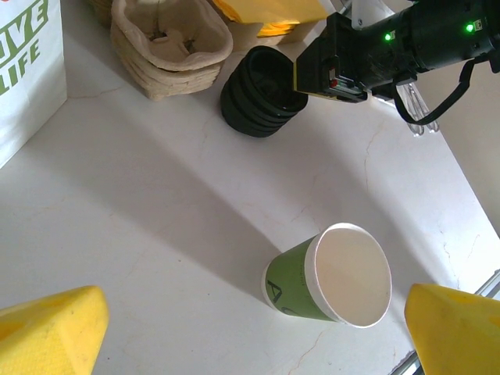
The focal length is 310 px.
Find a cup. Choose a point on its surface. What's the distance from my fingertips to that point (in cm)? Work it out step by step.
Where the fingertips would meet: pixel (255, 301), depth ≈ 9.4 cm
Cup: pixel (333, 277), depth ≈ 32.5 cm
Forward = object depth - fingertip depth = 32.5 - 9.4 = 23.1 cm
Right of the fingertips ≈ 8.7 cm
Down from the fingertips ≈ 6.1 cm
Total distance = sqrt(forward^2 + right^2 + down^2) = sqrt(23.1^2 + 8.7^2 + 6.1^2) = 25.4 cm
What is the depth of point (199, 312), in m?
0.294
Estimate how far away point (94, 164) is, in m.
0.298
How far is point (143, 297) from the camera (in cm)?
27.6
